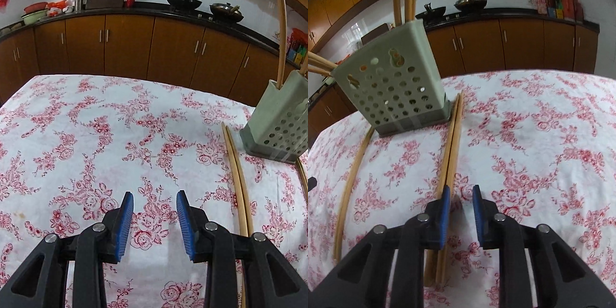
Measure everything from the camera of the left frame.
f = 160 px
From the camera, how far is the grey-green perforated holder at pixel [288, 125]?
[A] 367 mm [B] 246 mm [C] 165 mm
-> C
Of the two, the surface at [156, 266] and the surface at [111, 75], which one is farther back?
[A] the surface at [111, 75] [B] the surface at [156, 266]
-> A
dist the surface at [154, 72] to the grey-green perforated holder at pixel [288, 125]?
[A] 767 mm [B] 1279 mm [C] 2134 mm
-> B
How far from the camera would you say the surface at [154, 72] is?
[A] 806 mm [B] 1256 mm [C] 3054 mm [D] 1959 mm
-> B
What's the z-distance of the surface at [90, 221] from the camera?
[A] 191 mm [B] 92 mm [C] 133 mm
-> C
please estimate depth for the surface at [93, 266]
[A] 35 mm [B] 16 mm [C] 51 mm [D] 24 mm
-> C
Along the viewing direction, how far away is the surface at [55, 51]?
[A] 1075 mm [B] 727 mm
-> A
